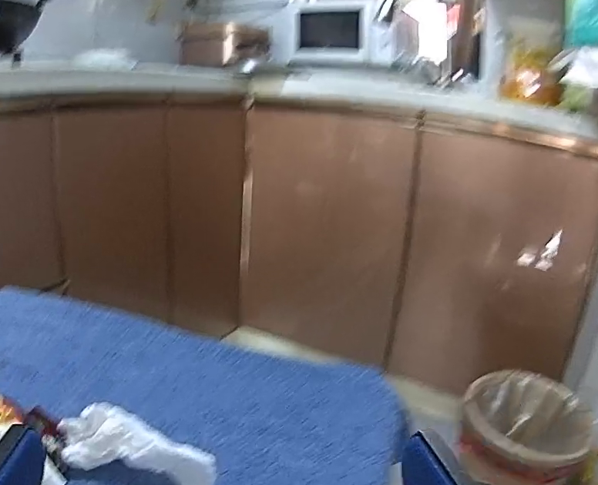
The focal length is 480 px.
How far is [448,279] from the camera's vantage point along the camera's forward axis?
1.077 metres

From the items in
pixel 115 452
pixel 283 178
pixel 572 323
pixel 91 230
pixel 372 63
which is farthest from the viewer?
pixel 372 63

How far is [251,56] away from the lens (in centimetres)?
130.2

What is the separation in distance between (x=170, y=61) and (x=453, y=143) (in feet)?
3.767

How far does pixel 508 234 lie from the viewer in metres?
0.992

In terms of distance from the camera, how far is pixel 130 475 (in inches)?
12.46

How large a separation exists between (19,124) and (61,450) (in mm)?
543

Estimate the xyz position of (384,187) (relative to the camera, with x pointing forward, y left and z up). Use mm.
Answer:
(1100, -203, 130)

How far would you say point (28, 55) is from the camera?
3.733 ft

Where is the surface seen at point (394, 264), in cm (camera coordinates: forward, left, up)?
(113.0, -23.2, -4.9)

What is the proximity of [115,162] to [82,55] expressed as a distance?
731mm

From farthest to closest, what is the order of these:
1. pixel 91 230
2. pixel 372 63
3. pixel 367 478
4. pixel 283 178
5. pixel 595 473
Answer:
pixel 372 63
pixel 283 178
pixel 91 230
pixel 595 473
pixel 367 478

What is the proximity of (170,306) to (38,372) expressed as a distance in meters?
0.644

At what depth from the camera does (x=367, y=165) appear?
1.108 metres

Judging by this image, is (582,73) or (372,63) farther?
(372,63)

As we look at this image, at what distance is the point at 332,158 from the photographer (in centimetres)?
114.1

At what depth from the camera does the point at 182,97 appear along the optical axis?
975 millimetres

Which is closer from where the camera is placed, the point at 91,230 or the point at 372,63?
the point at 91,230

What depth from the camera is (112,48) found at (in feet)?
4.660

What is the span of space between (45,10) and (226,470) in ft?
4.541

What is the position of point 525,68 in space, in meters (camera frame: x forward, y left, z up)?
(1.292, -0.715, 0.551)

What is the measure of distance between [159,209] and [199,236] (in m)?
0.167

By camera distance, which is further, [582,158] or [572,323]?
[572,323]
